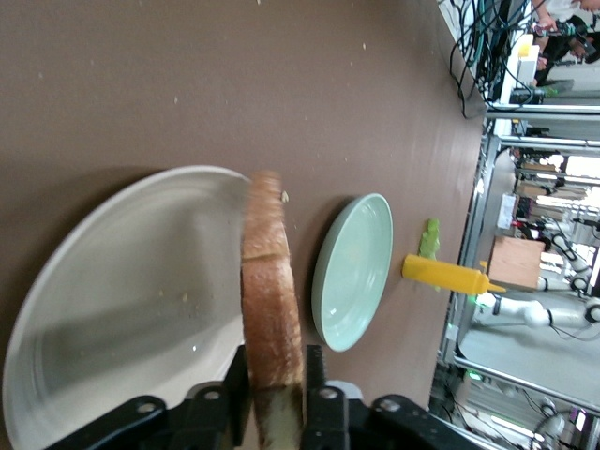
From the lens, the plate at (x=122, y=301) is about 205 millimetres away.
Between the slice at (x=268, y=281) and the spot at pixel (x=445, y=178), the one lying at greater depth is the spot at pixel (x=445, y=178).
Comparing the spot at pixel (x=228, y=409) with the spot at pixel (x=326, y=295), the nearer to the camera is the spot at pixel (x=228, y=409).
